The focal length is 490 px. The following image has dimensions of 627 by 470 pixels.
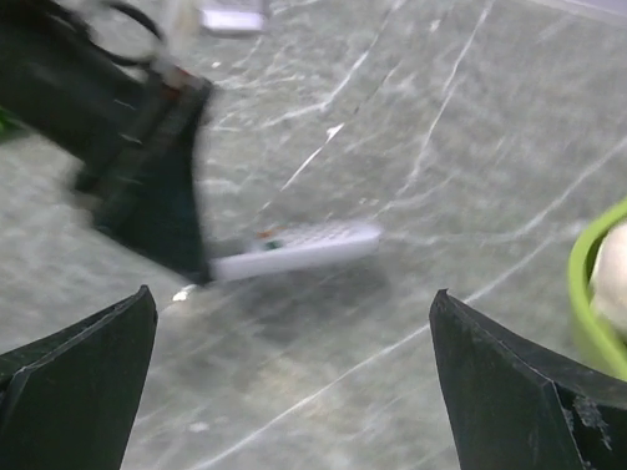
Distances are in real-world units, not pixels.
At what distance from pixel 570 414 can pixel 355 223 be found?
263 mm

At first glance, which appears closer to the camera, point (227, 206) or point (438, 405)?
point (438, 405)

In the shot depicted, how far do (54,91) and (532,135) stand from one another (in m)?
0.40

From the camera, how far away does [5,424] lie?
0.08 metres

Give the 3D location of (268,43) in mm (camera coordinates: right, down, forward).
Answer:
(-52, -223, 573)

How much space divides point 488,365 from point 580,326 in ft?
0.73

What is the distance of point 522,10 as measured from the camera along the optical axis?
56.1 cm

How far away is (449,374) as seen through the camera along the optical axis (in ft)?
0.43

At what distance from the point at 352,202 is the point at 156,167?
0.21 metres

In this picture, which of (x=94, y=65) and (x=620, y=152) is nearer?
(x=94, y=65)

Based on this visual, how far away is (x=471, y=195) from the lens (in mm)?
427

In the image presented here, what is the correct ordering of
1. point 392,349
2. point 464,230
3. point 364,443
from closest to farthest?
point 364,443 < point 392,349 < point 464,230

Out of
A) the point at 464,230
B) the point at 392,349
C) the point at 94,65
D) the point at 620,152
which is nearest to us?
the point at 94,65

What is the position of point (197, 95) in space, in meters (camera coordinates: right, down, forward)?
(-0.059, -0.071, 0.252)

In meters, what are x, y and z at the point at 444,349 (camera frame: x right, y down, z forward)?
(0.036, 0.032, 0.136)

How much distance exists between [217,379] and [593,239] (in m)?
0.27

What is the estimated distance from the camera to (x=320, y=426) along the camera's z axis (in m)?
0.33

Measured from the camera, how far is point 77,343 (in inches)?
4.00

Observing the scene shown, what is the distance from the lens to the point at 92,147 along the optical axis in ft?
0.81

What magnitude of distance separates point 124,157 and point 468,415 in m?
0.20

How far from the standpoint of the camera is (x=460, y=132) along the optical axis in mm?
468

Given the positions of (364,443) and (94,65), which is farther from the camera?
(364,443)

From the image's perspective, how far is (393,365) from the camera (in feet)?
1.15
